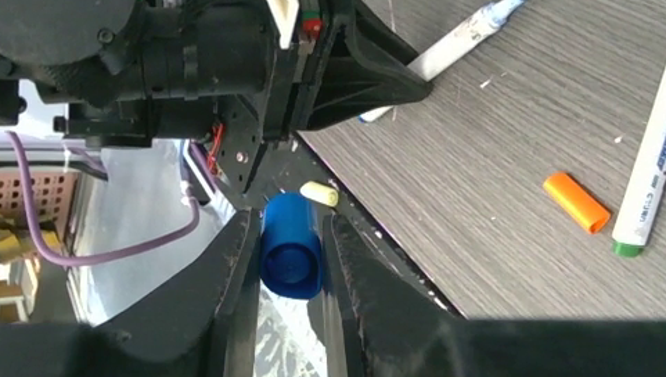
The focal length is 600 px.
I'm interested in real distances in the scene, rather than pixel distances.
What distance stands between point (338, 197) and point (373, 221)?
37 millimetres

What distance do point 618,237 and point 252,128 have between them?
1.020 ft

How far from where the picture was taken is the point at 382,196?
391 mm

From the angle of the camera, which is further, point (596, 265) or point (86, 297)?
point (86, 297)

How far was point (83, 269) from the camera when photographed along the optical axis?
93.5 centimetres

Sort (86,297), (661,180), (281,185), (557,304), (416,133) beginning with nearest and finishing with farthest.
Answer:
(661,180) < (557,304) < (416,133) < (281,185) < (86,297)

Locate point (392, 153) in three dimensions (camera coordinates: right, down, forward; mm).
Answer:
(37, -23, 382)

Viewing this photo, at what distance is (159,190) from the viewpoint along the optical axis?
2.266ft

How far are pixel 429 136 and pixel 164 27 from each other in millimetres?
172

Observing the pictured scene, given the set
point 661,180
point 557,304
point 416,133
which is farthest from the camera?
point 416,133

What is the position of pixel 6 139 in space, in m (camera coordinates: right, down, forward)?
(-0.446, -0.067, 0.789)

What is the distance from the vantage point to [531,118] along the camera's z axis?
0.302 metres

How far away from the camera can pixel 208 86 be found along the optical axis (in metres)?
0.275

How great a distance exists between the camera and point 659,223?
256 mm

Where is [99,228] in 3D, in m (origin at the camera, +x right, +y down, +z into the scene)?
(-0.348, 0.058, 0.877)

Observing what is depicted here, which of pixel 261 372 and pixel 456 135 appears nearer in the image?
pixel 456 135

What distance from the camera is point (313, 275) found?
13.3 cm

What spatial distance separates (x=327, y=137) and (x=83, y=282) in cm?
66.3

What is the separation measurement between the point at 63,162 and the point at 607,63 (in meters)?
0.763

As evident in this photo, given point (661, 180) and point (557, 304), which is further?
point (557, 304)

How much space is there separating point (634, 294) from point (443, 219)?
110 millimetres

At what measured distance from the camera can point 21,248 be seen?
0.939 metres

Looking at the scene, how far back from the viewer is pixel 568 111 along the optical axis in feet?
0.938
